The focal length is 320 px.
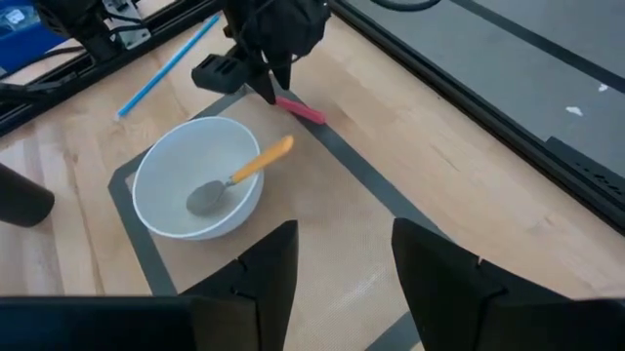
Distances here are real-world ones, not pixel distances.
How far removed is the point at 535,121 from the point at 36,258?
1614 millimetres

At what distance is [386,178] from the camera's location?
37.7 centimetres

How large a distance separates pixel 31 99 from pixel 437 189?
2.189ft

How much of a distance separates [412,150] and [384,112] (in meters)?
0.069

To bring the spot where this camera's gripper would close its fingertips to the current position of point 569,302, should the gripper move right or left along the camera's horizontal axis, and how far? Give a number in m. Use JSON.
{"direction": "right", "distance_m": 0.023}

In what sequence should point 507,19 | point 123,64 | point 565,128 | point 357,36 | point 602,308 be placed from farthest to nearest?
point 507,19, point 565,128, point 123,64, point 357,36, point 602,308

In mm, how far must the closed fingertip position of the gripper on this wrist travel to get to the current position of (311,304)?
246

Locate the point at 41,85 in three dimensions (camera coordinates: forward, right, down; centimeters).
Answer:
(54.8, -47.6, -16.1)

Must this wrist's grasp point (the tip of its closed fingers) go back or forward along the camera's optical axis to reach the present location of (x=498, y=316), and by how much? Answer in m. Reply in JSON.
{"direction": "back", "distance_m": 0.055}

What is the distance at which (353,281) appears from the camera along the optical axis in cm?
33.0

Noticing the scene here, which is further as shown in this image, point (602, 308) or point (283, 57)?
point (283, 57)

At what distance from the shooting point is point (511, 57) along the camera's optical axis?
149.3 centimetres

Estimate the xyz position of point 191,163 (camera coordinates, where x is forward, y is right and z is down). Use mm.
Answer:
(404, -156, -18)

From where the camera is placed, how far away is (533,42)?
1.511 meters

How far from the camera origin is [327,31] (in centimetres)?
52.1

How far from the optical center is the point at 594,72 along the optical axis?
4.496 ft

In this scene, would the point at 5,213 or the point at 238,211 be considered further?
the point at 5,213

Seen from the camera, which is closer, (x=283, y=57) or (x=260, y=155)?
(x=260, y=155)

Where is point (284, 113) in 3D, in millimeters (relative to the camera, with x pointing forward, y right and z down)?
(455, -42, -92)

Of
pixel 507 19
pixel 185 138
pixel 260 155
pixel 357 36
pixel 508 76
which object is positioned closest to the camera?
pixel 260 155

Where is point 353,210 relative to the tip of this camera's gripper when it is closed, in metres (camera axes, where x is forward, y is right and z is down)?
(0.258, 0.035, 0.019)

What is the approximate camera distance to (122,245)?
1.325 ft

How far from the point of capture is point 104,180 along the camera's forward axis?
0.461 metres

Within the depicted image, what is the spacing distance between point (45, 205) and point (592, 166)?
27.22 inches

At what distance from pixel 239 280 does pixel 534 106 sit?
1637mm

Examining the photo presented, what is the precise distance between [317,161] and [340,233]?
0.101 m

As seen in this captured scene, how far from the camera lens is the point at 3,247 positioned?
0.438m
